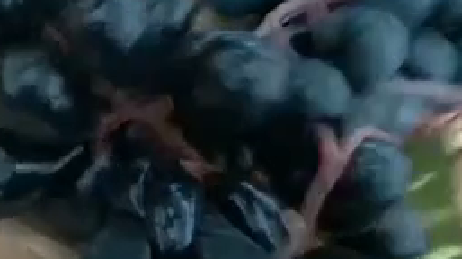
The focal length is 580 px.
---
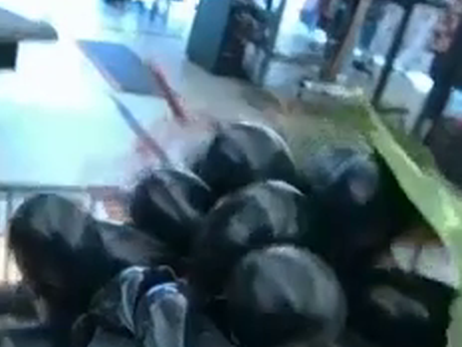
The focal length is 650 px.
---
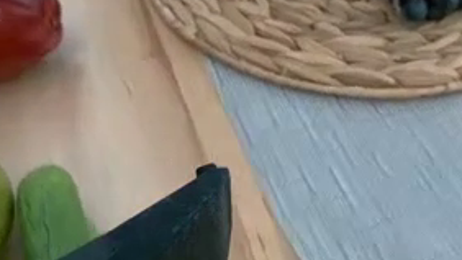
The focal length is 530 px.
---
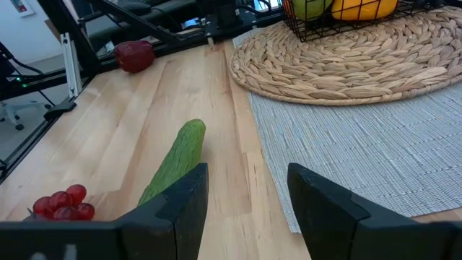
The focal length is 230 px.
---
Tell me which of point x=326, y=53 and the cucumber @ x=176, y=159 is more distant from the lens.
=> point x=326, y=53
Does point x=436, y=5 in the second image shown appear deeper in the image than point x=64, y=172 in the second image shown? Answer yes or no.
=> yes
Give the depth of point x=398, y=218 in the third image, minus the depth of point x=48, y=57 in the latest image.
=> -444.1 cm
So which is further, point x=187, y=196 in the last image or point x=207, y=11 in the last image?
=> point x=207, y=11 in the last image
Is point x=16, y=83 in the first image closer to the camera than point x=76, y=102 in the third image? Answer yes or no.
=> yes
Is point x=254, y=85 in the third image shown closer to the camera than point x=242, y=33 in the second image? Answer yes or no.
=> yes
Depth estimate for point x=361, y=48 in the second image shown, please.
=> approx. 477.7 cm
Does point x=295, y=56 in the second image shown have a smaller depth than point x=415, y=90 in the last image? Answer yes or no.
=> no
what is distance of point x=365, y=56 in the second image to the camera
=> approx. 478.2 cm
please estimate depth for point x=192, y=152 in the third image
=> approx. 33.0 cm
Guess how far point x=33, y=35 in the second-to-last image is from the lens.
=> approx. 34.1 cm
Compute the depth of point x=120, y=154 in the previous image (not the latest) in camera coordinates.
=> approx. 33.3 cm
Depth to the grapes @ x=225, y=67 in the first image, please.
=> approx. 10.4 cm
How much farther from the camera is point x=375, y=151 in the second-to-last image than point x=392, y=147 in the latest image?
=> 10.7 cm
